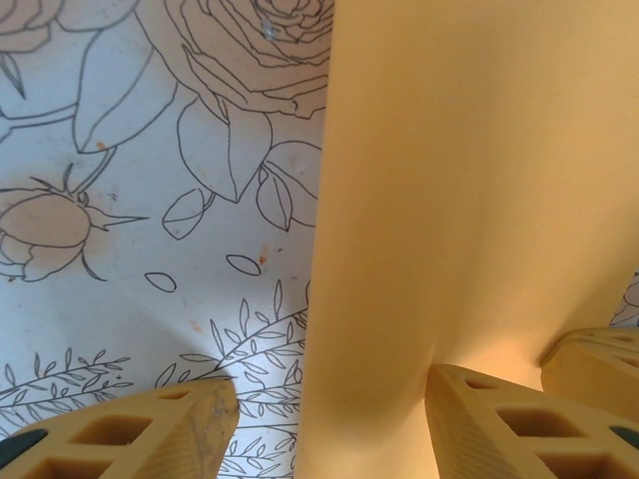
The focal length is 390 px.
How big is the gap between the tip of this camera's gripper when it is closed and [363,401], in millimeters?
10

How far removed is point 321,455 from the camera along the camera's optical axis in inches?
3.97

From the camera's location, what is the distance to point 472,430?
0.221 feet

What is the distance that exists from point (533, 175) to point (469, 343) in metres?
0.04

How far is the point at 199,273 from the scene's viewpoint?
7.5 cm

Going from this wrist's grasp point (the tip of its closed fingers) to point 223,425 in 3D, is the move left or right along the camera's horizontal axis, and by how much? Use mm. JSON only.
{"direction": "left", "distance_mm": 23}

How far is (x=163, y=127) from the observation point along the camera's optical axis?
0.204ft

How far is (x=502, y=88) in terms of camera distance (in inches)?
2.77

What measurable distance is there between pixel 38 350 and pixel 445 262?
83 millimetres

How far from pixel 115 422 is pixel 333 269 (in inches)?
1.96

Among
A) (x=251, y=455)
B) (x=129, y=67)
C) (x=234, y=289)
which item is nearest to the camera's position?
(x=129, y=67)

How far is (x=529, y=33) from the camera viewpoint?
6.7 centimetres

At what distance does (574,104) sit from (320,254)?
0.188 ft

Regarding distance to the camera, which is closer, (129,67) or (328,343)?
(129,67)

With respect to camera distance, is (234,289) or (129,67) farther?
(234,289)

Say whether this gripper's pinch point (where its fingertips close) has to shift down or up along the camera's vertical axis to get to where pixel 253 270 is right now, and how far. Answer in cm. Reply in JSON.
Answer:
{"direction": "up", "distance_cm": 2.9}

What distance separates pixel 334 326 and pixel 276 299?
0.01m

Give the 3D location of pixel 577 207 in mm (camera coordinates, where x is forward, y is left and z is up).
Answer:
(87, -58, 7)

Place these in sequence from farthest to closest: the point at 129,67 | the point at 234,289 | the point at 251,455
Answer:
the point at 251,455 > the point at 234,289 > the point at 129,67

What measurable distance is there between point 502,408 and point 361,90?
0.06 m

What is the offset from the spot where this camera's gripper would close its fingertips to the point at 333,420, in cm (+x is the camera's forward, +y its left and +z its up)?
(0.2, -0.3, -0.9)

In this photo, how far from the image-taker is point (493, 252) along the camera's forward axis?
0.09 m

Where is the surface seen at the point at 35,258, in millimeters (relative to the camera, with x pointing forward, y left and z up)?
(67, 48, -3)

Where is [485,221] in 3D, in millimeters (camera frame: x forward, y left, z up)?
(82, -35, 4)

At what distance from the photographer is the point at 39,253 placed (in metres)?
0.07

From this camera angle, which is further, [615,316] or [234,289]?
[615,316]

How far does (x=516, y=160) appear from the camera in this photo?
0.254ft
